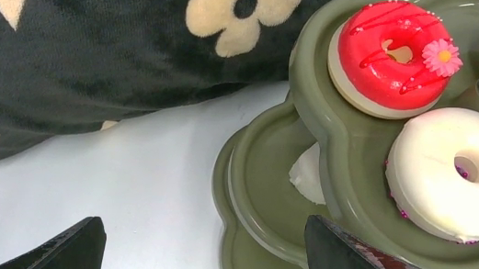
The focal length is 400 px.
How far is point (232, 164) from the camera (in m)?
0.324
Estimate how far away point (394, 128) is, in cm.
22.0
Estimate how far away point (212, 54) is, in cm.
37.0
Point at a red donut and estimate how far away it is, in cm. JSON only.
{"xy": [393, 61], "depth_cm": 20.5}
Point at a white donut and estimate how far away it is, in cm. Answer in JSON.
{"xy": [470, 209], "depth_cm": 18.2}
